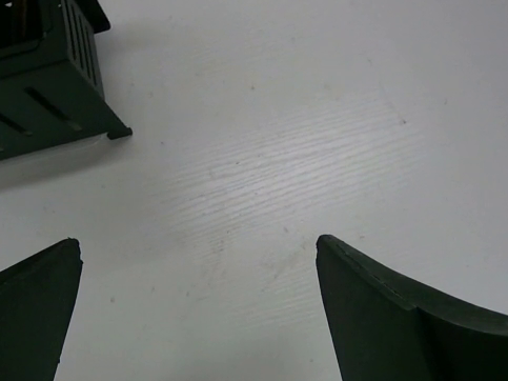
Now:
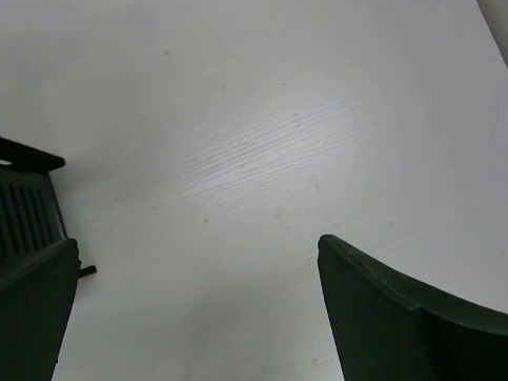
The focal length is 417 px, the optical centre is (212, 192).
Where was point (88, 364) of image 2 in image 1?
[113, 231]
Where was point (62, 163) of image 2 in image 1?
[108, 26]
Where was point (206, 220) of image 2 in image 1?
[252, 89]
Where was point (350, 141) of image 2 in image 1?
[405, 21]
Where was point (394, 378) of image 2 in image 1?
on the gripper
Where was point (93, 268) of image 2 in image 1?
[128, 131]
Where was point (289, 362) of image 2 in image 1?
hidden
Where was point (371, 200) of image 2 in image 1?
[425, 78]
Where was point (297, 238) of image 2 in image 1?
[346, 111]
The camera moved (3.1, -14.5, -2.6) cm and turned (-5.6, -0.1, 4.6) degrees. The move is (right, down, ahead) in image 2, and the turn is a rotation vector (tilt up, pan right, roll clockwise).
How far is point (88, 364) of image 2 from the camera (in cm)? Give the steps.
In image 1: (113, 231)
Lens distortion: small
Corrected for the turn = (113, 231) rotated by (5.6, 0.1, -4.6) degrees = (116, 198)
Parallax in y = 198 - 364 = -166 px
Pixels from centre = 198 - 192 = 6 px
Depth = (focal length * move down - pixels from centre * move ahead) / parallax = (417 * (-14.5) - 6 * (-2.6)) / (-166) = (-6046.5 - (-15.6)) / (-166) = -6030.9 / (-166) = 36.3 cm
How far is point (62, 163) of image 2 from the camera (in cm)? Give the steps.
In image 1: (108, 26)
Lens distortion: small
Corrected for the turn = (108, 26) rotated by (5.6, 0.1, -4.6) degrees = (89, -14)
Parallax in y = -14 - 163 = -177 px
Pixels from centre = -14 - 192 = -206 px
Depth = (focal length * move down - pixels from centre * move ahead) / parallax = (417 * (-14.5) - (-206) * (-2.6)) / (-177) = (-6046.5 - 535.6) / (-177) = -6582.1 / (-177) = 37.2 cm
